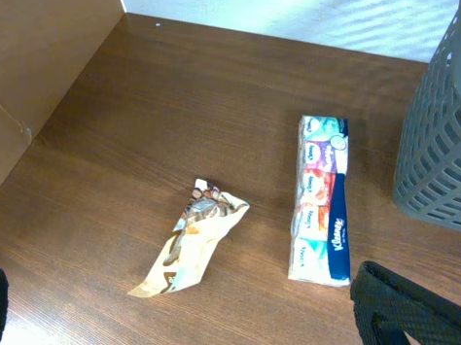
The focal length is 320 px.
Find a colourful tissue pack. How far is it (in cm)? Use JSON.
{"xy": [321, 249], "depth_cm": 43.1}
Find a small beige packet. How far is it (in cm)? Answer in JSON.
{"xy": [215, 210], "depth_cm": 48.0}
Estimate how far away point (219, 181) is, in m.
0.564
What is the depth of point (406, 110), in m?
0.578
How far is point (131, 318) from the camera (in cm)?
48.0
